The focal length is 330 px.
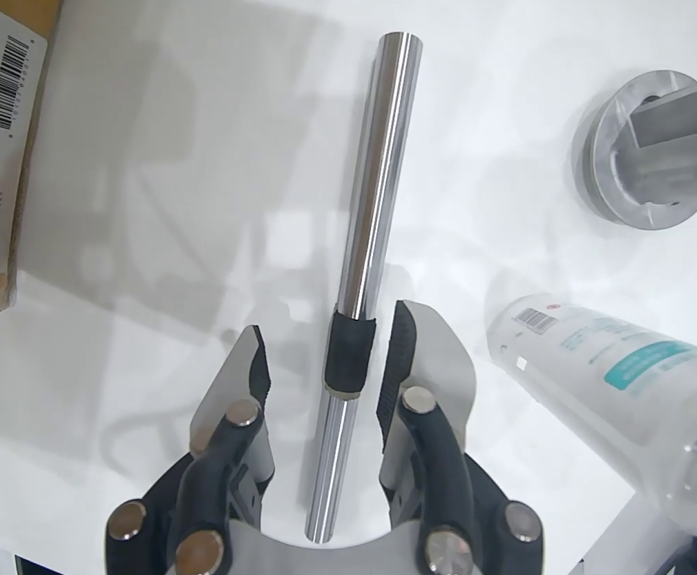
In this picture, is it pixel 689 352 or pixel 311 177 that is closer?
pixel 689 352

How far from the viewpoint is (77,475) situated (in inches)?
6.76

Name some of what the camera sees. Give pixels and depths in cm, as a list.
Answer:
- bottle (606,364): 9.0 cm
- rod (377,177): 12.9 cm

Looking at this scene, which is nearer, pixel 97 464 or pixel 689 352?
pixel 689 352

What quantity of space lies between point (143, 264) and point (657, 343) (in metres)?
0.19

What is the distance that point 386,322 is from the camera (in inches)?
6.00

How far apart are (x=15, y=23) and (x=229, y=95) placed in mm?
77

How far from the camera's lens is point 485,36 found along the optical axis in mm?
128

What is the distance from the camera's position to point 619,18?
12.6 cm

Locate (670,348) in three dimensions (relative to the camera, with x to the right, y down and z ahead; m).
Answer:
(0.082, 0.016, 0.081)

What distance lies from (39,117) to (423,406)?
189mm

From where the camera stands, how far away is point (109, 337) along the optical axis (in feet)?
0.51

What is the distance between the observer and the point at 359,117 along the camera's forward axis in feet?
0.44

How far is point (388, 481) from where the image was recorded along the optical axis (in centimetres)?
8.4

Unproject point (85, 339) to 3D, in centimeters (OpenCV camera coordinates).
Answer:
(-12.9, 2.6, 15.6)

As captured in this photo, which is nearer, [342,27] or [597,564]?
[342,27]

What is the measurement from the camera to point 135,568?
0.06m
